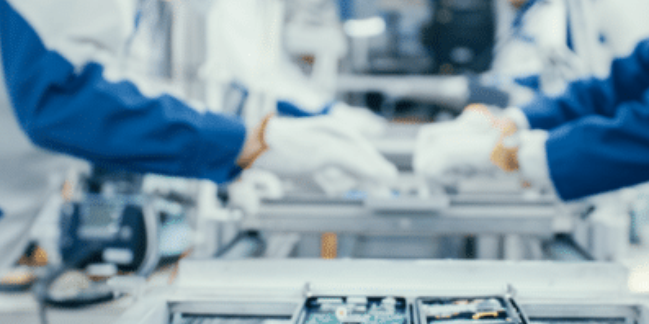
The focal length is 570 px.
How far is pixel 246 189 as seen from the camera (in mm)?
1658

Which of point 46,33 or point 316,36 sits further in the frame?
point 316,36

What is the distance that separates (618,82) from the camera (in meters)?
1.58

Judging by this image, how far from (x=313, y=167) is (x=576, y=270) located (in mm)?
534

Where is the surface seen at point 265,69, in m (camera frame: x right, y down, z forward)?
(-0.23, -0.36, 2.23)

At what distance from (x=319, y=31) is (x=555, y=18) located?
1582mm

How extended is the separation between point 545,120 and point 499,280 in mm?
900

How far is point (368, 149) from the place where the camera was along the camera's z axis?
4.02 feet

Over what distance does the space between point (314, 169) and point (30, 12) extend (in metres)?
0.57

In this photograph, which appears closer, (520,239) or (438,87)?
(520,239)

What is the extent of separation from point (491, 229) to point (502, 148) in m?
0.28

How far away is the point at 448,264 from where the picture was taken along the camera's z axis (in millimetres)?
924

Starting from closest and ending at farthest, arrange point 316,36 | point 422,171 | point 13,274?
point 422,171, point 13,274, point 316,36

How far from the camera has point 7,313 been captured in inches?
77.5

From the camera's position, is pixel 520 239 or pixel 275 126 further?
pixel 520 239

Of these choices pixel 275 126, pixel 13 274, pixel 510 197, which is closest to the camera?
pixel 275 126

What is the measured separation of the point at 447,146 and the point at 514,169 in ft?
0.57

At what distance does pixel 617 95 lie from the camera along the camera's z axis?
5.20 ft

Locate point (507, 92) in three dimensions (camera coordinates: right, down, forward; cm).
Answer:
(116, -44, 351)

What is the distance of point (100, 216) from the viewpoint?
1983 millimetres

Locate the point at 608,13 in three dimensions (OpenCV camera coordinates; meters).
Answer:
(1.29, -0.67, 2.47)

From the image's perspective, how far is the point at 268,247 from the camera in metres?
1.73

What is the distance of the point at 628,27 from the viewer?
2.44 m
